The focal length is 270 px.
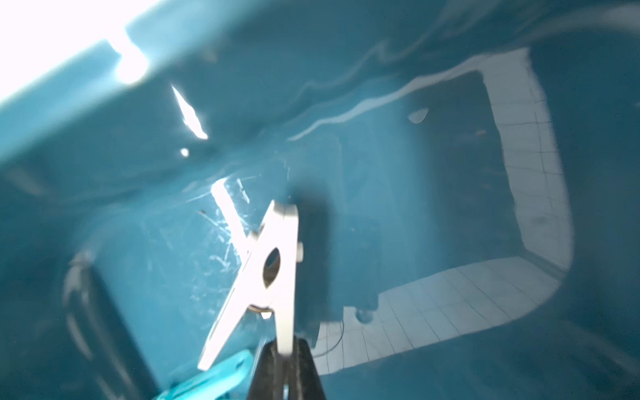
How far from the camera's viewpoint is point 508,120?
0.294ft

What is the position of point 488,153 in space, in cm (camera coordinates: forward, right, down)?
(9.2, 5.2, -1.3)

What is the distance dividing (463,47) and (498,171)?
37 millimetres

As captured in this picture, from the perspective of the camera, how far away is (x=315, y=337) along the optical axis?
106mm

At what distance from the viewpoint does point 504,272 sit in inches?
3.99

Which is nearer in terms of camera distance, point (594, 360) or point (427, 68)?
point (427, 68)

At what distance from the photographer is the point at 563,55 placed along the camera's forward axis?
0.085 metres

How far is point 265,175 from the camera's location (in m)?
0.090

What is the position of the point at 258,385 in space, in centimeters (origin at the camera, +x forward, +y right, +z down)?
(7.0, -1.6, 4.5)

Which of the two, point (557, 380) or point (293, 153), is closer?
point (293, 153)

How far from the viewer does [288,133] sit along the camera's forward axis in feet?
0.284

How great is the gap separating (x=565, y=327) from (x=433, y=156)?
0.075 metres

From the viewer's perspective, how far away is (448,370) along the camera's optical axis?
110 mm

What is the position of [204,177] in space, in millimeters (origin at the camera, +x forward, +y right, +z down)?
(87, -39, -7)

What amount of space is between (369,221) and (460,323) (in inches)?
1.93

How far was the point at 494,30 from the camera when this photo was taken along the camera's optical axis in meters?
0.081

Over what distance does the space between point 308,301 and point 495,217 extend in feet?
0.225

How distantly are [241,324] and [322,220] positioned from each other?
0.047m

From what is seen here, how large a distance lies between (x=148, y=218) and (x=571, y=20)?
5.37 inches

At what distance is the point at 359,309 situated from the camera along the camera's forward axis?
10.4 centimetres

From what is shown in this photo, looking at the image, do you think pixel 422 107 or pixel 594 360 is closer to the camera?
pixel 422 107
